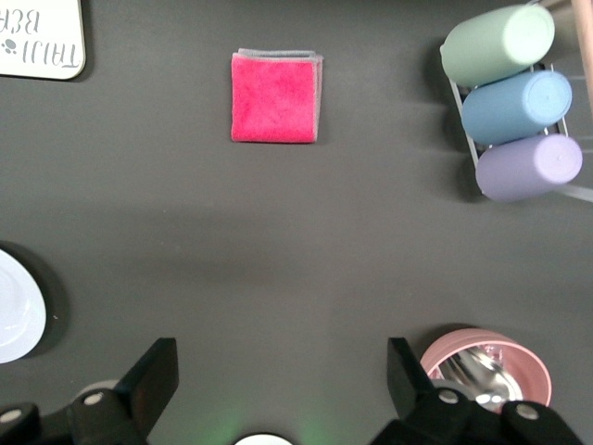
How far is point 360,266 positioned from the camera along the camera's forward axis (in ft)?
1.880

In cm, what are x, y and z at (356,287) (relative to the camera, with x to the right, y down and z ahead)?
(9.3, 10.4, 58.4)

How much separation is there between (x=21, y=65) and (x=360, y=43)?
0.472 m

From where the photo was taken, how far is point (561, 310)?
23.04 inches

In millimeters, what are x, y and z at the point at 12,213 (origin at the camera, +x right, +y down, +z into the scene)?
(-455, -16, 564)

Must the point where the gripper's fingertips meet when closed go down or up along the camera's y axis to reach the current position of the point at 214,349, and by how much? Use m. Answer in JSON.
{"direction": "down", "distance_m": 0.158}

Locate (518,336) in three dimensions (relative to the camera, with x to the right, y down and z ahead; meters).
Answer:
(0.370, 0.190, 0.600)

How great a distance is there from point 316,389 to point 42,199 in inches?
21.76

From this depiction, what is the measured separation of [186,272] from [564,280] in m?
0.611

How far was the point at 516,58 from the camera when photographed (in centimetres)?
35.8

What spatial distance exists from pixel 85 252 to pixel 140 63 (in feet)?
1.013

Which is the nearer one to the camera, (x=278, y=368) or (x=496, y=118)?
(x=496, y=118)

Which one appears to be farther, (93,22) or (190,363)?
(190,363)

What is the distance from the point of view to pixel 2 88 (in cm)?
51.3

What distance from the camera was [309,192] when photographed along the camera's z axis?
1.779ft

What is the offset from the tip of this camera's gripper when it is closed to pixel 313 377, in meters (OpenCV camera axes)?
(0.036, 0.212, 0.467)

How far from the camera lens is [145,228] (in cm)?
56.5

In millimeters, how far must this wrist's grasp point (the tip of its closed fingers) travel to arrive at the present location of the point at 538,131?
395

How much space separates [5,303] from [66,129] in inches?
12.56

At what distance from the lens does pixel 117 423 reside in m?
0.094

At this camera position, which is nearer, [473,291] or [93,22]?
[93,22]

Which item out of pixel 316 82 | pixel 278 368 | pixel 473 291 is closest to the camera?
pixel 316 82

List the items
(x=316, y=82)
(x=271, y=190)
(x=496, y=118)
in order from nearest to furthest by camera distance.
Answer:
(x=496, y=118) → (x=316, y=82) → (x=271, y=190)

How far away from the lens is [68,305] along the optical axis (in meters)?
0.605

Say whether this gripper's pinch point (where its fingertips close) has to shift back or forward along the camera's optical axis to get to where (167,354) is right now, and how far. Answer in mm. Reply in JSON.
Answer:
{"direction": "back", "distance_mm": 22}

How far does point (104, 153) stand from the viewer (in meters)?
0.534

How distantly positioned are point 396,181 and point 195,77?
0.326 meters
